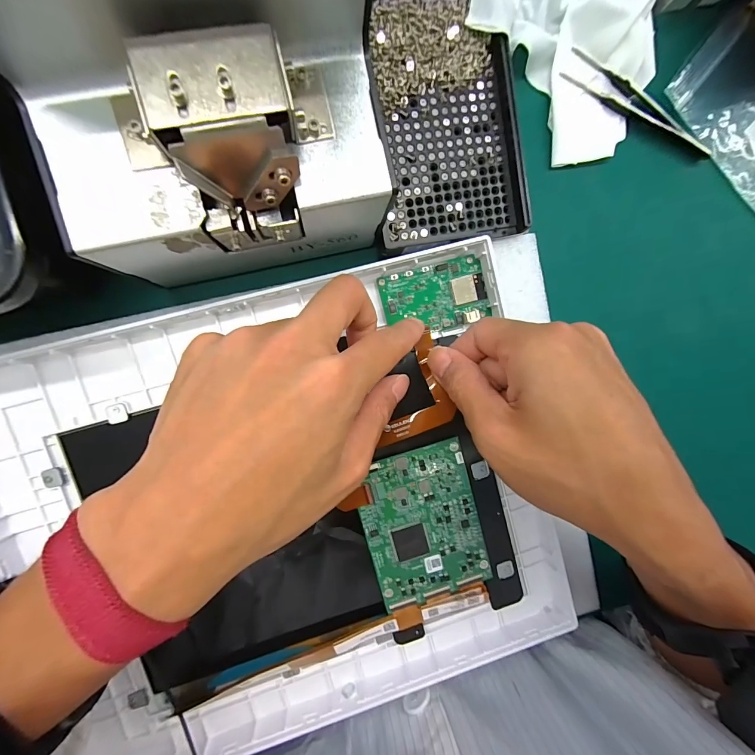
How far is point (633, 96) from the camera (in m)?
0.223
